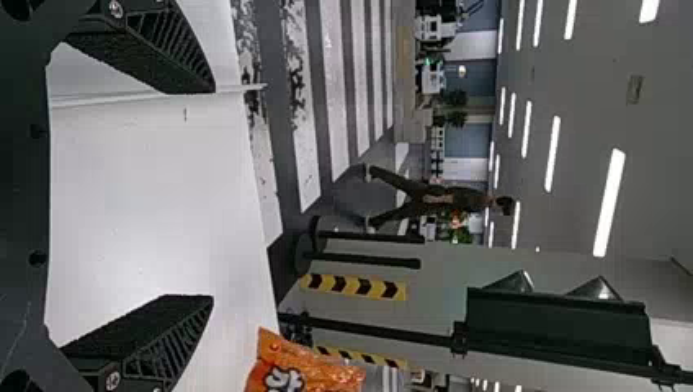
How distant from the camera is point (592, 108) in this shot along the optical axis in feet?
13.897

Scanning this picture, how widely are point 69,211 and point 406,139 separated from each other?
6492 mm

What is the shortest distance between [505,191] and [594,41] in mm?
6016

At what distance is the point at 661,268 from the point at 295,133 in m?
2.802

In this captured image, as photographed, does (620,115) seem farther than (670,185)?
Yes

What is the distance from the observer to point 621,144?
347.0cm

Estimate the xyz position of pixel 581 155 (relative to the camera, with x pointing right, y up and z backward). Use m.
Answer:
(3.034, 0.498, -4.554)

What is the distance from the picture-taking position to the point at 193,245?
0.476m

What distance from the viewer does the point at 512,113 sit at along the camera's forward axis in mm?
9655

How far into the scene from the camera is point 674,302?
216.2cm

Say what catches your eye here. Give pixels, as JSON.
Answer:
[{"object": "orange bag", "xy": [299, 371]}]

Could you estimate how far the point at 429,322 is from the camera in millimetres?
2491

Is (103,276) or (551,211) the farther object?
(551,211)

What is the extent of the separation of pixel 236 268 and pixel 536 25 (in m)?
8.577

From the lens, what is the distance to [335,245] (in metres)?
3.247

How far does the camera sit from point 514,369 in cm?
240.9

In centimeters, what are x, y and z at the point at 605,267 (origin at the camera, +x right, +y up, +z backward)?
(191.4, -53.9, -259.7)

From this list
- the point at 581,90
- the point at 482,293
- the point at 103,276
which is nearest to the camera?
the point at 103,276
